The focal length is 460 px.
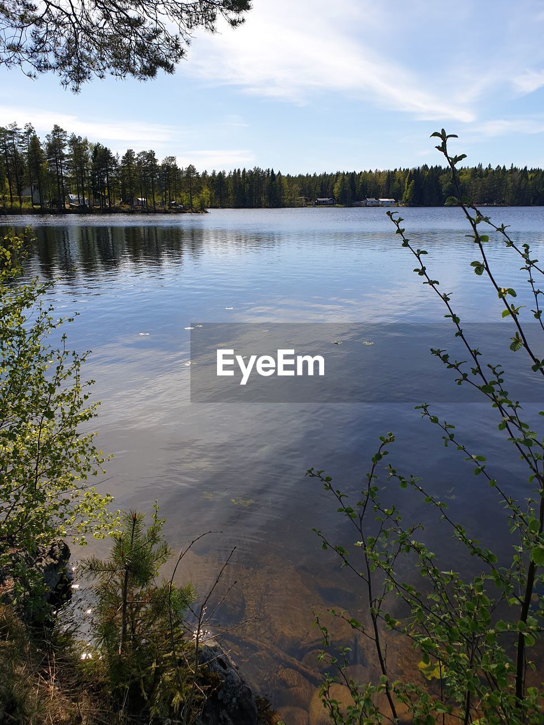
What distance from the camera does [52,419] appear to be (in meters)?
4.83

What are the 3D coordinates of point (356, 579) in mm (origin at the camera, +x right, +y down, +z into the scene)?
(1219, 3119, 6621)

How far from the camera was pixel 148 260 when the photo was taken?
41.8 metres

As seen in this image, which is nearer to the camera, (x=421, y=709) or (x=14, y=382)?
(x=421, y=709)

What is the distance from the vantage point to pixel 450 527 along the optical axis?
7.86m

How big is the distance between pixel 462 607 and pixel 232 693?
268 centimetres

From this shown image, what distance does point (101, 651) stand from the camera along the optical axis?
3.94 metres

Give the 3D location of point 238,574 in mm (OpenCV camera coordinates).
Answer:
(-483, 3041, 6594)

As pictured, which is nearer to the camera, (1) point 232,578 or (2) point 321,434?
(1) point 232,578

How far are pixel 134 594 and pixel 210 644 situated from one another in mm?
927

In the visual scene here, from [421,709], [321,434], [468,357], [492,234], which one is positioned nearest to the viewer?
[421,709]

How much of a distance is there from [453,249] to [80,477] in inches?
1891

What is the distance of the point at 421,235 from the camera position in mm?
62156

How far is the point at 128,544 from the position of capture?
3.89 meters

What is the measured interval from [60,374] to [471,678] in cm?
552

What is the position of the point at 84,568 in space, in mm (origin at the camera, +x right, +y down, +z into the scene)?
(-1714, 1890, 4211)

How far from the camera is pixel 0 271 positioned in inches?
190

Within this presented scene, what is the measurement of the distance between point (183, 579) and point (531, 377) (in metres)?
12.3

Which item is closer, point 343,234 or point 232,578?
point 232,578

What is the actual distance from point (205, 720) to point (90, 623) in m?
1.80

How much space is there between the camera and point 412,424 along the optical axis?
1120 centimetres

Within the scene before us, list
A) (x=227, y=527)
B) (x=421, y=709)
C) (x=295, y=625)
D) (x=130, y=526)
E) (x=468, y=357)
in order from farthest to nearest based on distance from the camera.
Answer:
(x=468, y=357), (x=227, y=527), (x=295, y=625), (x=130, y=526), (x=421, y=709)

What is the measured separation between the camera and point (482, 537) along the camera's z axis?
7496 millimetres
